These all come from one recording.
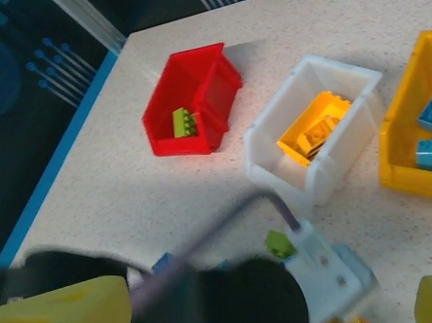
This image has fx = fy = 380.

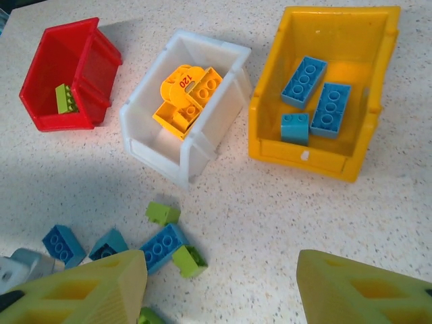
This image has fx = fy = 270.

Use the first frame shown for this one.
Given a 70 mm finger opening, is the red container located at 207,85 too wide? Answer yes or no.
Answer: yes
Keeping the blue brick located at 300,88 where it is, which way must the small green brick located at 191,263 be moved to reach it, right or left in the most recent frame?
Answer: right
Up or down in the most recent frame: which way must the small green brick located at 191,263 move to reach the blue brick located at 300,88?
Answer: up
